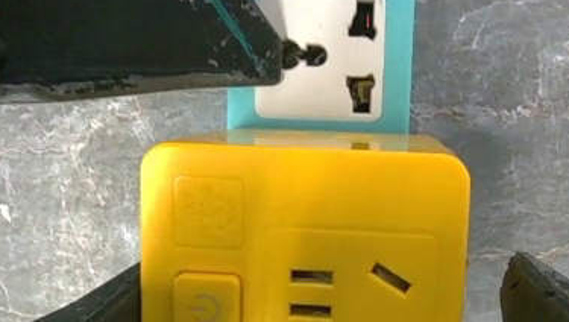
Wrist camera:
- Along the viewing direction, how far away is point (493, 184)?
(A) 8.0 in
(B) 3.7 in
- A
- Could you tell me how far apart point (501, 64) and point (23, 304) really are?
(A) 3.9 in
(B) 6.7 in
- B
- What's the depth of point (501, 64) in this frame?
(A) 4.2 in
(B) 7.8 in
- B
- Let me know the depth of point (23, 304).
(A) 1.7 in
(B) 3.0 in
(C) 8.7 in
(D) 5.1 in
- C
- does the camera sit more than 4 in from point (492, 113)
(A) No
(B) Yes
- B
